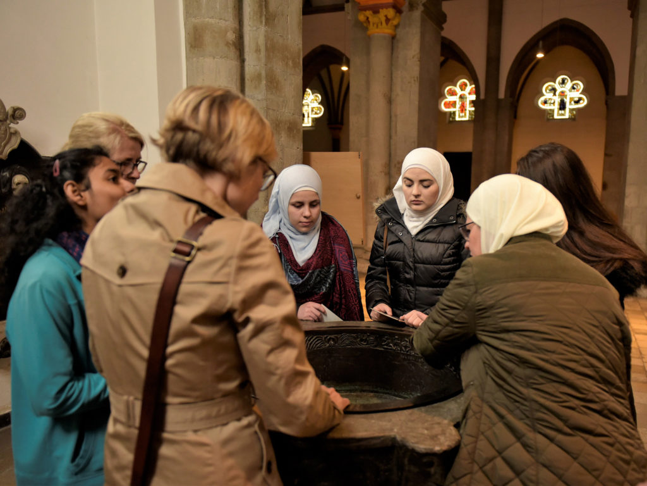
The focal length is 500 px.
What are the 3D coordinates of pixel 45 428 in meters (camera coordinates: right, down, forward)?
(-0.78, 0.52, 1.41)

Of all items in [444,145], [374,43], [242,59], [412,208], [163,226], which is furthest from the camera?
[444,145]

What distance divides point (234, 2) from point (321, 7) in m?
11.4

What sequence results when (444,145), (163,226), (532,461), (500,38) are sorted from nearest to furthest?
(163,226), (532,461), (500,38), (444,145)

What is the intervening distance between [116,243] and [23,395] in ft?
2.44

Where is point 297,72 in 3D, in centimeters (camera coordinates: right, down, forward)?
(-22, -145, 429)

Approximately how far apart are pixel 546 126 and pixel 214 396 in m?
18.4

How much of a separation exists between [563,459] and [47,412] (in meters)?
1.38

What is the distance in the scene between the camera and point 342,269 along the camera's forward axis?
9.25 ft

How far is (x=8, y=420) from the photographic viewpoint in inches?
127

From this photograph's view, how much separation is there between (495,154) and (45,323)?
14761 mm

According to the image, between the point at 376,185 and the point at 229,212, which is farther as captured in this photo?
the point at 376,185

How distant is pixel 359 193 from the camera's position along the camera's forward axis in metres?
4.41

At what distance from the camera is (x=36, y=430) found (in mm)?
1419

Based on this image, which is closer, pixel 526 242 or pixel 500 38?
pixel 526 242

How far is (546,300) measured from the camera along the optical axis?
55.0 inches

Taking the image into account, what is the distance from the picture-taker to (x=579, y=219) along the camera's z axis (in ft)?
6.69

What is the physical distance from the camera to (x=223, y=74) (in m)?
3.84

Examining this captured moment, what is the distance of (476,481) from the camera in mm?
1422

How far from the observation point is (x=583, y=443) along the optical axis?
136 centimetres

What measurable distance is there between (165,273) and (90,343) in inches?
14.2

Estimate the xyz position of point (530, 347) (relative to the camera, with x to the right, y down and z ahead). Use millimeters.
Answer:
(572, 287, 1388)

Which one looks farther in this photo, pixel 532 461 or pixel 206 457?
pixel 532 461
